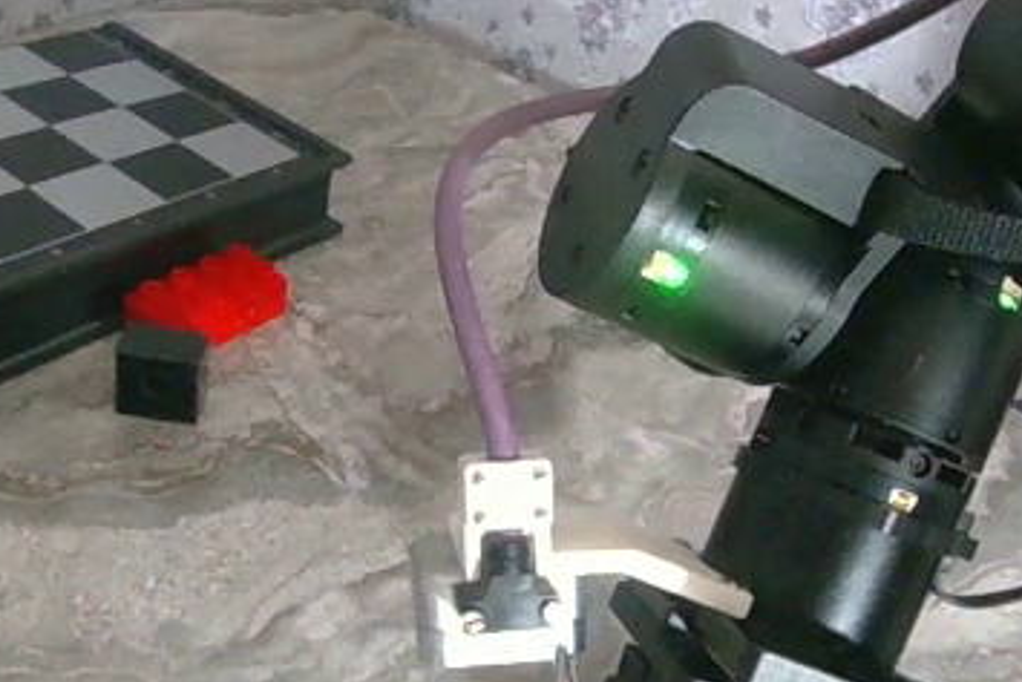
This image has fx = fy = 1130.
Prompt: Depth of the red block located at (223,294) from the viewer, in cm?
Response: 47.5

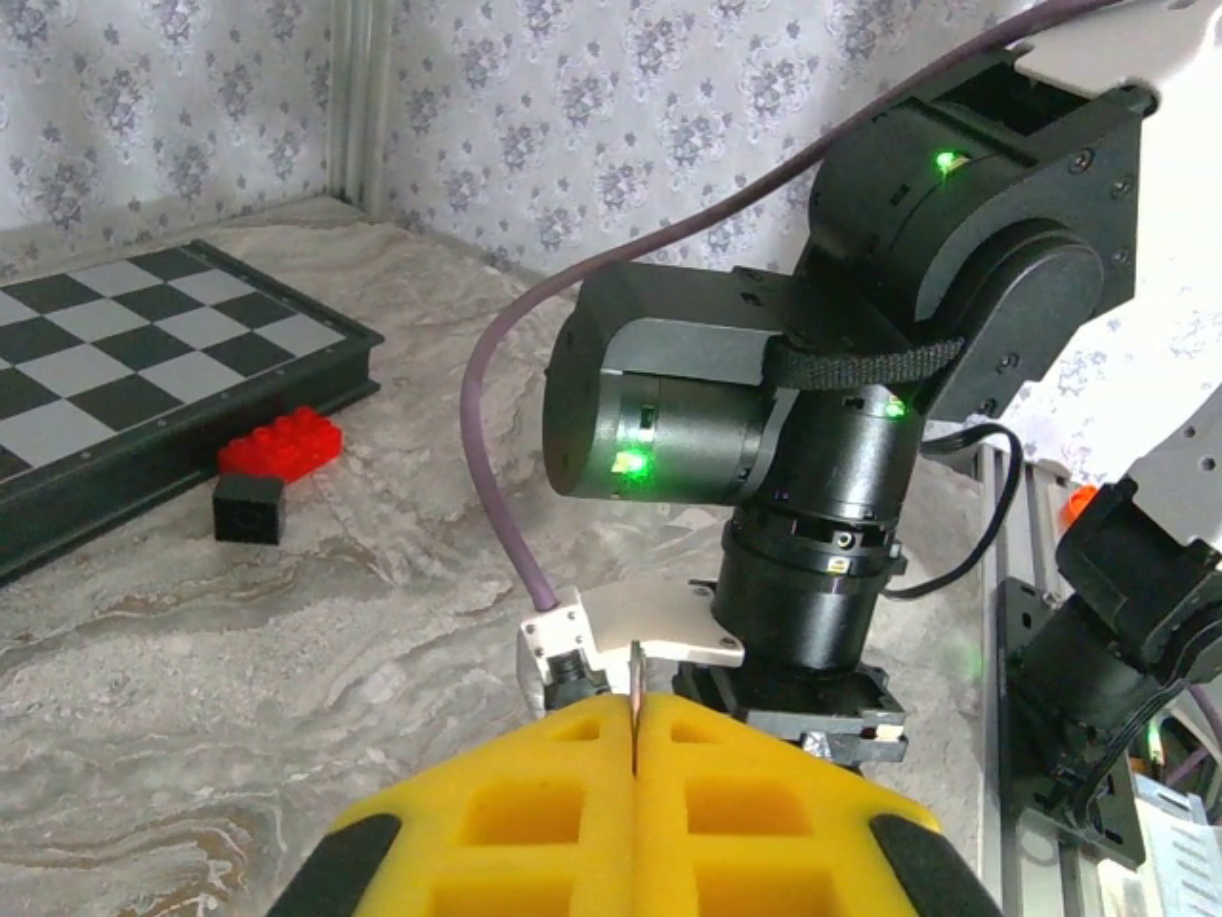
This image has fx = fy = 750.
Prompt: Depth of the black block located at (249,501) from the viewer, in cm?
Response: 37.7

